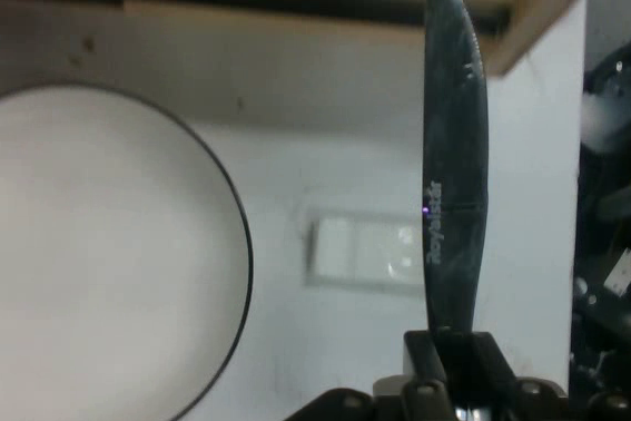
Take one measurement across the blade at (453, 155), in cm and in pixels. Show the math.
Physical size ~ 1.6 cm
Edge pixels: (424, 155), (486, 155)
Apparent size = 486 - 424 = 62 px
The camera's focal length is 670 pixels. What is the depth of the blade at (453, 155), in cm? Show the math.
Distance from the camera = focal length * physical size / apparent size = 670 * 1.6 / 62 = 17.3 cm
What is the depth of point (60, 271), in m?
0.344
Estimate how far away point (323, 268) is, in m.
0.345
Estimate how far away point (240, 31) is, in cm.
36.1
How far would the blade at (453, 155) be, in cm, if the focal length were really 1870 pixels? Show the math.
Distance from the camera = focal length * physical size / apparent size = 1870 * 1.6 / 62 = 48.3 cm
